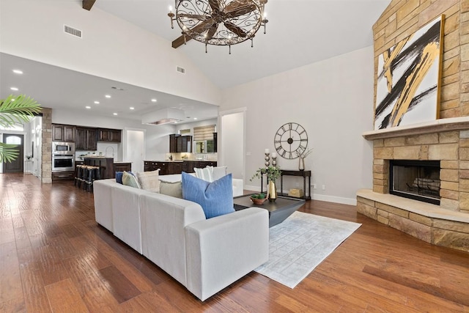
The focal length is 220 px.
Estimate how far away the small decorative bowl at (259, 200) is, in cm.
307.2
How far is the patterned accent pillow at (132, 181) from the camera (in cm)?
289.8
